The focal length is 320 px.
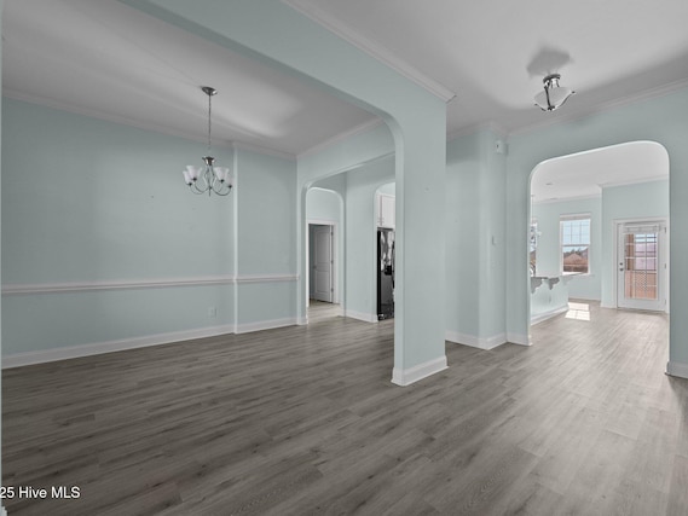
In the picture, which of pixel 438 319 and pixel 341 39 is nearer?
pixel 341 39

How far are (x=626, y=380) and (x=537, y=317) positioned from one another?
9.28 feet

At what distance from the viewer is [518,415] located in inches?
93.5

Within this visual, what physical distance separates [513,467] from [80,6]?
13.5 feet

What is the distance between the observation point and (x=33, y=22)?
2473mm

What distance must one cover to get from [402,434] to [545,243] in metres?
9.18

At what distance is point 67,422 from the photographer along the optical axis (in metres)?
2.42

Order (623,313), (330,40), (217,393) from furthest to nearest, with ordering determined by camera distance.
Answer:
(623,313)
(217,393)
(330,40)

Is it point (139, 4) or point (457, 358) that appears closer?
point (139, 4)

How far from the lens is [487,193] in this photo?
4105 millimetres

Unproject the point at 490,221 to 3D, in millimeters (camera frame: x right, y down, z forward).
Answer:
(1954, -482, 4150)

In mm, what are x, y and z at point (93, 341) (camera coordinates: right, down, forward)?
(-3031, 1015, 4016)

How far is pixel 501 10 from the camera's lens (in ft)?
7.25

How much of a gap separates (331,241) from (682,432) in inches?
285

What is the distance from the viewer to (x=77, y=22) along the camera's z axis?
2448 millimetres

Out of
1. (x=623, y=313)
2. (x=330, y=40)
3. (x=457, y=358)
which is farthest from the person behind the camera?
(x=623, y=313)

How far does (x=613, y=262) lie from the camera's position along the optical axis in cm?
736

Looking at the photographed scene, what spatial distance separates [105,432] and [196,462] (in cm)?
86

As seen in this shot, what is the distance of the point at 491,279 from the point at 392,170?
8.51 ft

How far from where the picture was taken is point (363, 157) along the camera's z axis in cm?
437

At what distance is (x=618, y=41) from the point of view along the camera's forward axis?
97.6 inches

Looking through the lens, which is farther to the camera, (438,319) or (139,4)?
(438,319)

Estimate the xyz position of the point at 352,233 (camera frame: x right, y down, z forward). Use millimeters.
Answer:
(195, -494, 6494)
